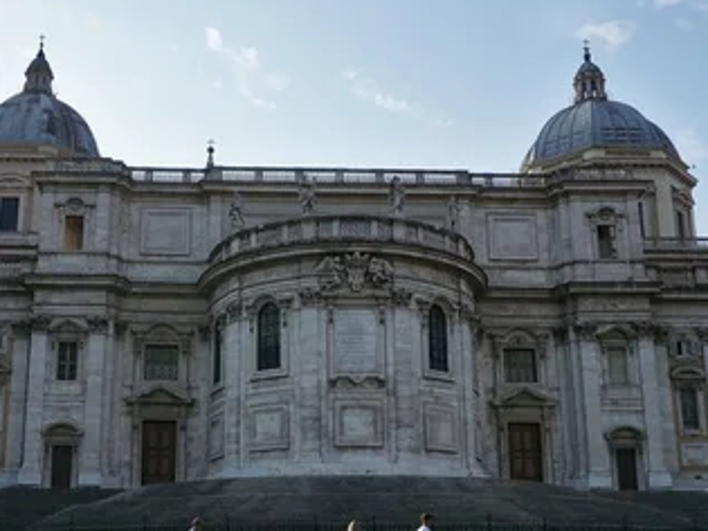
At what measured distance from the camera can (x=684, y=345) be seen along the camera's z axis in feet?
159

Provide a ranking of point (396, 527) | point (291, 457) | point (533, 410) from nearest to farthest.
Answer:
1. point (396, 527)
2. point (291, 457)
3. point (533, 410)

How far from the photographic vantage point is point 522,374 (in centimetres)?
4733

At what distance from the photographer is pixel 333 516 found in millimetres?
30042

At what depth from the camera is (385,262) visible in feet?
135

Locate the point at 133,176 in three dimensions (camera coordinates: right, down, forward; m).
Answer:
(-11.11, -4.48, 48.96)

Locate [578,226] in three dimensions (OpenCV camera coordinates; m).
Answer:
(10.90, -1.88, 48.95)

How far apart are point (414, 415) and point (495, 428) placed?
779 cm

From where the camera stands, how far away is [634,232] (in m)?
49.1

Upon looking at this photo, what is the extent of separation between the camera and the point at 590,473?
1759 inches

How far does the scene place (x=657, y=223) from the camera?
187 feet

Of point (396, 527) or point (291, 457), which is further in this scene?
point (291, 457)

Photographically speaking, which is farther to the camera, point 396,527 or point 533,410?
point 533,410

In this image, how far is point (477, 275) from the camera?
44.4 m

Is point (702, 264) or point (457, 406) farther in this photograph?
point (702, 264)

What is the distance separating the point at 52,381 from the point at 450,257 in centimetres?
1891

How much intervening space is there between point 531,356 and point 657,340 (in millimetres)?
5873

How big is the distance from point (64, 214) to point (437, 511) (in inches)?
988

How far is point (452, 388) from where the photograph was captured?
136 ft

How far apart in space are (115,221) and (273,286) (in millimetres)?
10298

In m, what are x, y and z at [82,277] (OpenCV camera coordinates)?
(-12.72, 0.57, 45.00)

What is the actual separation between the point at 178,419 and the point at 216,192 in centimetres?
1146

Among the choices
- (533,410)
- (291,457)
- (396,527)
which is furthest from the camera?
(533,410)
